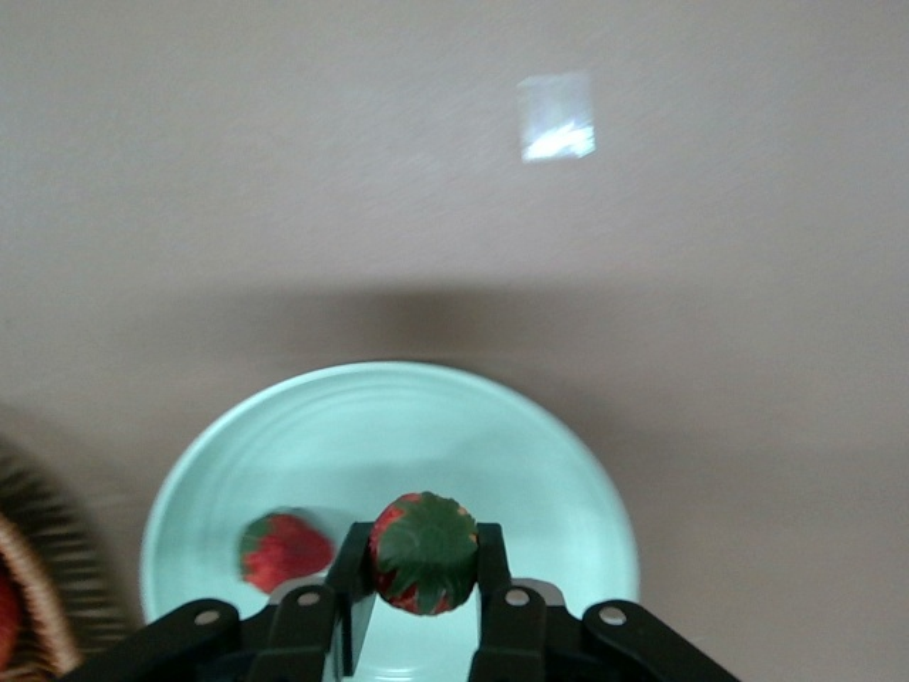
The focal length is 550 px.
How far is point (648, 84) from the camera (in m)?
0.206
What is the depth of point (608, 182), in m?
0.213
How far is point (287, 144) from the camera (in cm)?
21.0
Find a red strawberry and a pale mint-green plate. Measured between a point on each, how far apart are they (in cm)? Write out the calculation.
Red strawberry: pixel (423, 533), depth ≈ 13.9 cm
Pale mint-green plate: pixel (333, 441), depth ≈ 22.9 cm
Gap in the image plane ≈ 4.4 cm
Depth gap = 22.9 − 13.9 = 9.0 cm
Straight-line distance = √(gap in the image plane² + depth gap²) = √(4.4² + 9.0²) = 10.0 cm
